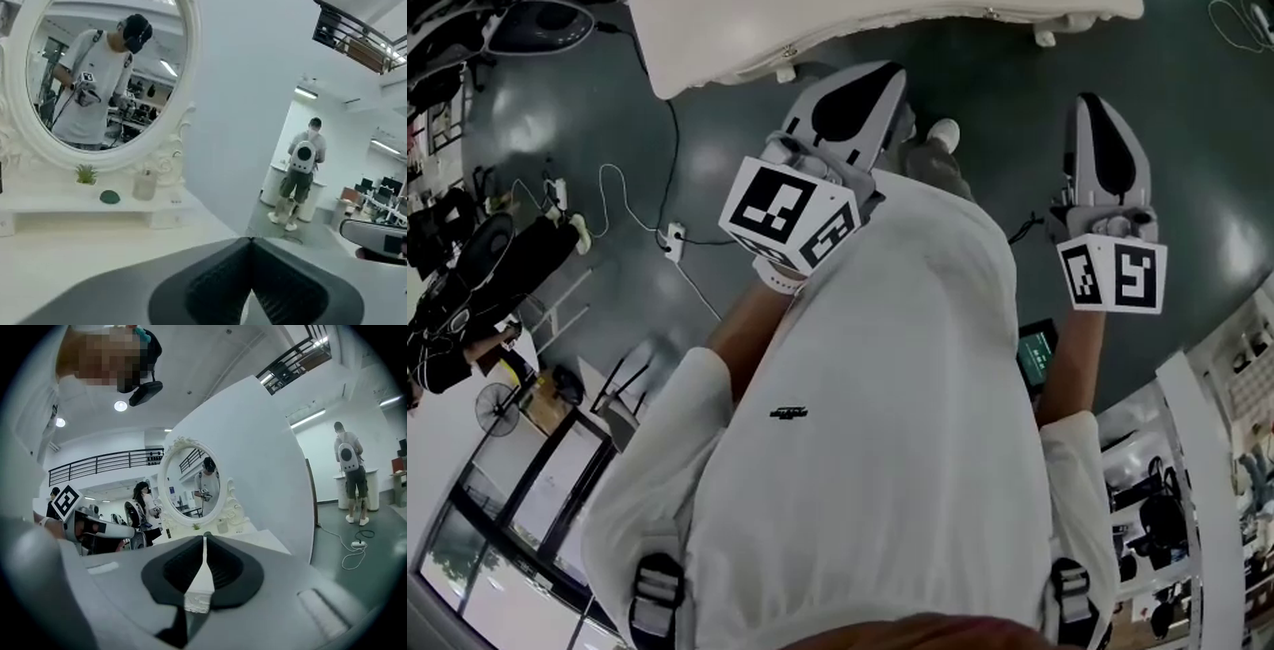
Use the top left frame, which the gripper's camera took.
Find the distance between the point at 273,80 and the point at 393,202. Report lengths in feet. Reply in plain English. Measured in 3D, the distance from the point at 273,80 to the point at 393,202 is 16.6 feet.
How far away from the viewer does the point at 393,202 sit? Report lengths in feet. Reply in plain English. The scene depth at the point at 393,202 is 9.2 feet.
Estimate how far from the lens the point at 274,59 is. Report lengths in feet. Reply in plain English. The distance from the camera to the point at 274,59 comes out to 2.5 feet.
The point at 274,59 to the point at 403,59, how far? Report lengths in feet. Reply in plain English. As the crow flies, the point at 274,59 to the point at 403,59 is 10.5 feet.
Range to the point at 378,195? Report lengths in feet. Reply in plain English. Judging by eye, the point at 378,195 is 10.6 feet from the camera.
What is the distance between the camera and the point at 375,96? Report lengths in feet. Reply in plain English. The z-distance from the camera to the point at 375,96 is 5.7 feet.
